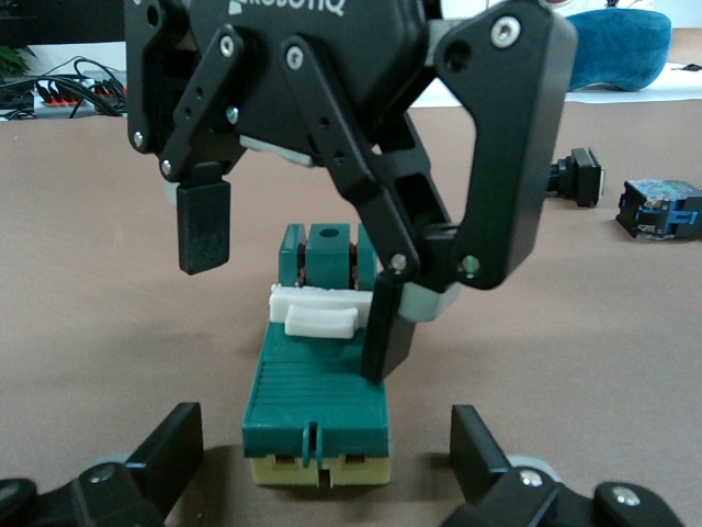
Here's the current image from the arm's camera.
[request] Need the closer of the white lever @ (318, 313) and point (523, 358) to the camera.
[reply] The white lever @ (318, 313).
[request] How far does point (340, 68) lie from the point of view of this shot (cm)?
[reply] 11.0cm.
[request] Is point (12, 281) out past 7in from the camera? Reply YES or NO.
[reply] YES.
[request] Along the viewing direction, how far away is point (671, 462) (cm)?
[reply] 14.1cm.
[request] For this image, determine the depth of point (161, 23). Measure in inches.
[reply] 5.5in.
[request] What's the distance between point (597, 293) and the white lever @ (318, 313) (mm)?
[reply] 166mm.
